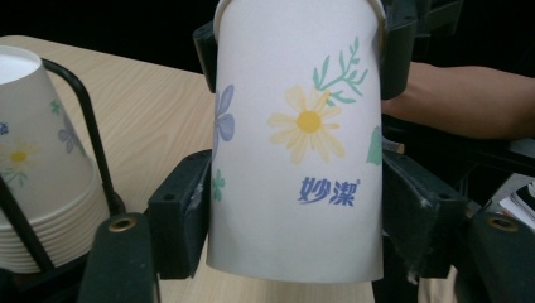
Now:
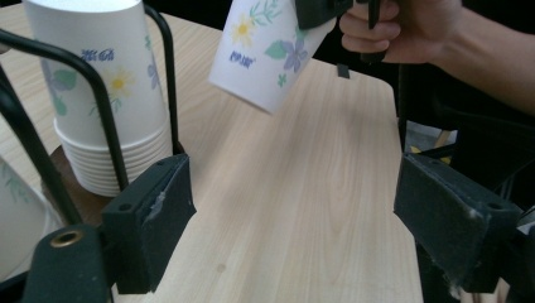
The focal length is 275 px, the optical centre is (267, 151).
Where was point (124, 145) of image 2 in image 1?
[33, 220]
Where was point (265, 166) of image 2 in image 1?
hidden
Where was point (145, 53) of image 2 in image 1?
[53, 119]
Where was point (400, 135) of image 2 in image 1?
hidden
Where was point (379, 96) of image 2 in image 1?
hidden
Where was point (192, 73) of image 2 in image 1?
[136, 116]
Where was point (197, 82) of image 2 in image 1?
[141, 125]
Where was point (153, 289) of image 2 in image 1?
on the gripper
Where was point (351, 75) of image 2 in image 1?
hidden
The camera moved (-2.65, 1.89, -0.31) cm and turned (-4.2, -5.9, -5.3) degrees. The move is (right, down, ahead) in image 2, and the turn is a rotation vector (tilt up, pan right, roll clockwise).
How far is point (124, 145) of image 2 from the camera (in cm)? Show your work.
In image 1: (33, 220)
Lens distortion: small
Without the rotation = (33, 220) rotated by (4.2, 5.9, 5.3) degrees = (77, 176)
Disparity in x = 77 − 124 = -47 px
Pixels from centre = 77 − 267 = -190 px
Depth = (focal length × move right − pixels from centre × move ahead) / disparity = (275 × (-2.65) − (-190) × (-0.31)) / (-47) = (-728.75 − 58.9) / (-47) = -787.65 / (-47) = 16.8 cm
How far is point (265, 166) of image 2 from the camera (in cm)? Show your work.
In image 1: hidden, so can't triangulate
Depth by eye ≈ 27.7 cm
